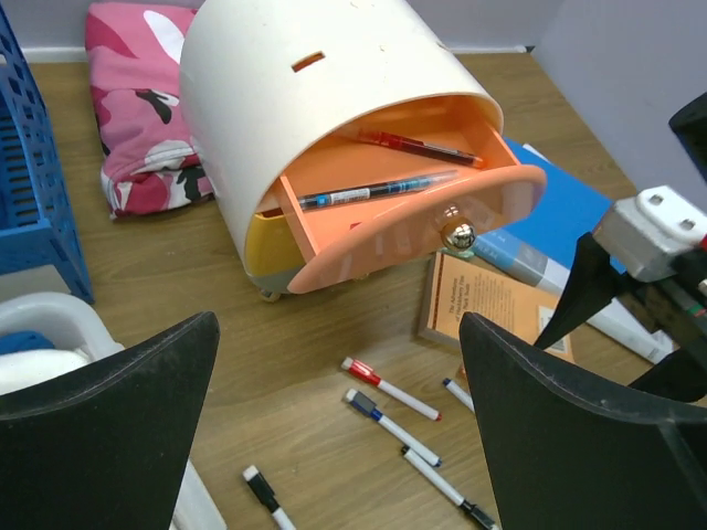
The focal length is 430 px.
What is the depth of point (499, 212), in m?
0.306
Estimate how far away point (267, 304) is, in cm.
44.7
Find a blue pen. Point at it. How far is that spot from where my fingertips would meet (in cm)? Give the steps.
Where the fingertips would meet: at (337, 324), depth: about 14.9 cm
Blue pen: at (355, 398), depth: about 41.4 cm
Forward = object depth - fingertip depth = 41.4 - 14.9 = 26.5 cm
Right of the fingertips: about 0.5 cm
Down from the fingertips: about 10.3 cm
Straight-line distance = sqrt(forward^2 + right^2 + down^2) = sqrt(26.5^2 + 0.5^2 + 10.3^2) = 28.4 cm
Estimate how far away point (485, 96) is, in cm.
30.3
